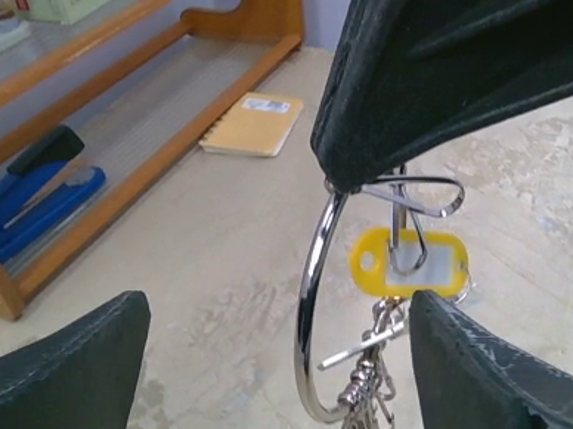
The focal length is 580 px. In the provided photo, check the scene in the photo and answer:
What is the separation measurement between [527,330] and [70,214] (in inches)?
15.34

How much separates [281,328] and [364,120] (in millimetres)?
298

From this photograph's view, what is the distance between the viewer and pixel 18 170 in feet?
1.61

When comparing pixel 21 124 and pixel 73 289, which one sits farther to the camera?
pixel 21 124

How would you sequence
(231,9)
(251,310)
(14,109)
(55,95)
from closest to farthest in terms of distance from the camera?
(251,310)
(14,109)
(55,95)
(231,9)

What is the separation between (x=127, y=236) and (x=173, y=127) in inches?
6.59

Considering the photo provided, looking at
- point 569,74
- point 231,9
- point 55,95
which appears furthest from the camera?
point 231,9

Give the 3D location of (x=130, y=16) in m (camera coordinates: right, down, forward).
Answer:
(-0.126, -0.160, 0.467)

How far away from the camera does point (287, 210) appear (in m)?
0.51

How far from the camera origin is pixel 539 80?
126 millimetres

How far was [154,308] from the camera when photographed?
43.5 cm

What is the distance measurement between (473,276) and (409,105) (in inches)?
12.79

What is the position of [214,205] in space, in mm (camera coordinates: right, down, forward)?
(-64, -8, 521)

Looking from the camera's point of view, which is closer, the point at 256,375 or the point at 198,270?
the point at 256,375

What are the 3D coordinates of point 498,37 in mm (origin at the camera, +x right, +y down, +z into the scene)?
(46, -39, 123)

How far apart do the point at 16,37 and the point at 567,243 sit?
462mm

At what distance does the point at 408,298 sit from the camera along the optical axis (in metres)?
0.17

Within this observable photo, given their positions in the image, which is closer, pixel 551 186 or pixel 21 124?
pixel 551 186

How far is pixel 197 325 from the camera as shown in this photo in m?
0.42

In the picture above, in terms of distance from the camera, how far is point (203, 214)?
1.686ft

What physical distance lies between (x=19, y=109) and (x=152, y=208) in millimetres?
214

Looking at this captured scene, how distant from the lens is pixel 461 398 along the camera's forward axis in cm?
10.2

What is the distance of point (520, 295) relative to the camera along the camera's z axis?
0.41 metres
